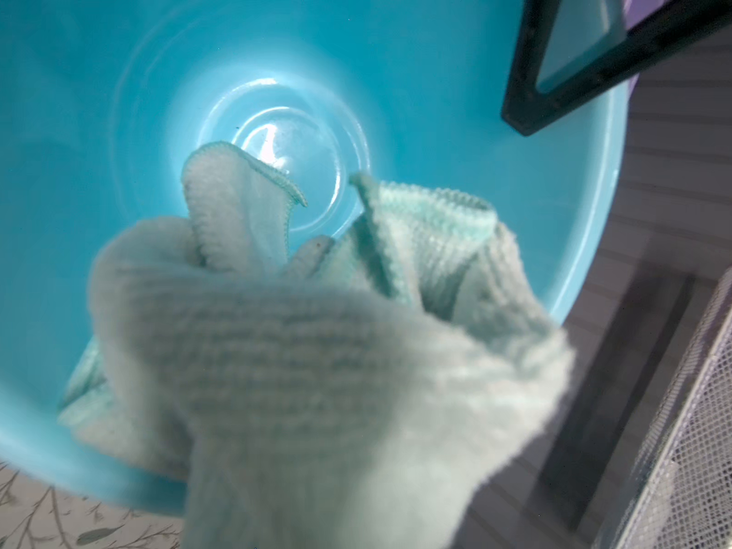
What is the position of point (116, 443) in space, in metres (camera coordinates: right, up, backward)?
(-0.051, -0.032, -0.063)

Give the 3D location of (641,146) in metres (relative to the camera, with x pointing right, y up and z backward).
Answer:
(0.458, 0.198, -0.509)

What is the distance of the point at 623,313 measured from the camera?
47.3 centimetres

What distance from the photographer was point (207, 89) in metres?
0.156

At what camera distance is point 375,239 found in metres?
0.063

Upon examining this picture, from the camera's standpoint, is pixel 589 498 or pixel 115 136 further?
pixel 589 498

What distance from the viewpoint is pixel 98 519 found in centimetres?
27.7

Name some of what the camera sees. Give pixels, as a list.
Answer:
- cloth (318, 380)

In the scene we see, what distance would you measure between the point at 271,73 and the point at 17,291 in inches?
5.86

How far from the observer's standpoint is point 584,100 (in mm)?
102

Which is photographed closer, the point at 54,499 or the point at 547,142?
the point at 547,142

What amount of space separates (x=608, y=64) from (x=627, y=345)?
20.31 inches

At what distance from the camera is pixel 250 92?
0.173m

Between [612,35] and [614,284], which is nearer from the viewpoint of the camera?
[612,35]

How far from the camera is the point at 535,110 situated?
11.3 cm

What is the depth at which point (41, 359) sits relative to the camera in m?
0.073

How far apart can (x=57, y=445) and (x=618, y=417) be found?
59.7 cm

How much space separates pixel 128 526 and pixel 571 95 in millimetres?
458
